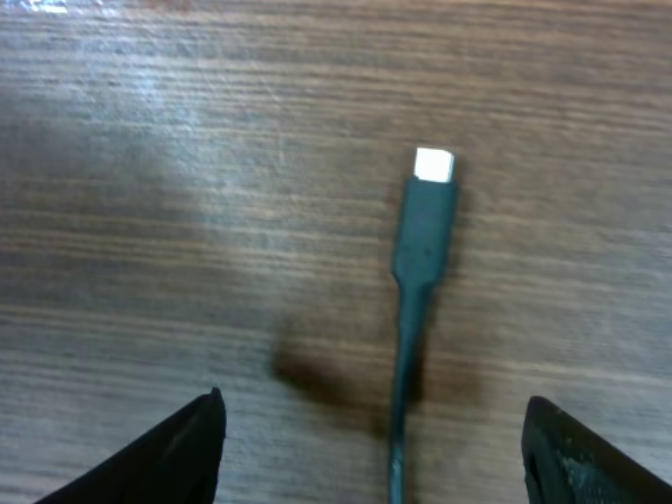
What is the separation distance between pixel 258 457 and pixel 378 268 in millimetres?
57

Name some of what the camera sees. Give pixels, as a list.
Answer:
- cable [419, 245]

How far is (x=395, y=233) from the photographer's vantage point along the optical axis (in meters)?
0.107

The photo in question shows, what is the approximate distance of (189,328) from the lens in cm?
11.7

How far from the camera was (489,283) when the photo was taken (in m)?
0.105

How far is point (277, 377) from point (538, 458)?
62mm

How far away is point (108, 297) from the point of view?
0.120 meters

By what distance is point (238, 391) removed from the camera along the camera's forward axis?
0.381ft

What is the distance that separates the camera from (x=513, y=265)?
4.09 inches

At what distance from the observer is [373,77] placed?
10.6cm

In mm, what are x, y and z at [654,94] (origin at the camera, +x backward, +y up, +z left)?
(-97, 36, -72)

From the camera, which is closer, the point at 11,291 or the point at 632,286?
the point at 632,286

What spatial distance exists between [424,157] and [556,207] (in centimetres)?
3.3

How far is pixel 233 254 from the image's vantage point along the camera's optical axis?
0.374 ft

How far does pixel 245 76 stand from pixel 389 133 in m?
0.037

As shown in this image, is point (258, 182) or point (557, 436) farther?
point (258, 182)

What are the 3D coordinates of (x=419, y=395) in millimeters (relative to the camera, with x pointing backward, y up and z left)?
(-109, -35, -20)
